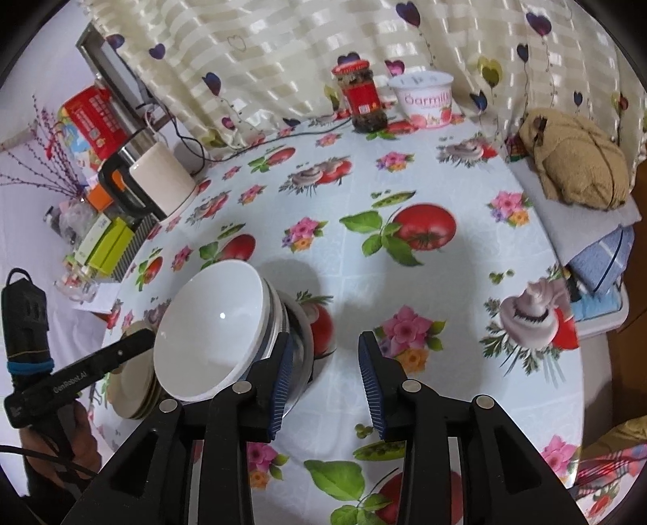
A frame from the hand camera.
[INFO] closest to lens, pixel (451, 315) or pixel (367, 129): pixel (451, 315)
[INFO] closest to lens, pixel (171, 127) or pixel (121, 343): pixel (121, 343)
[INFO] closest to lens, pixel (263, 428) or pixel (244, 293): pixel (263, 428)
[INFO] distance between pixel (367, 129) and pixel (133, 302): 0.560 metres
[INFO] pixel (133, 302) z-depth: 0.396 metres
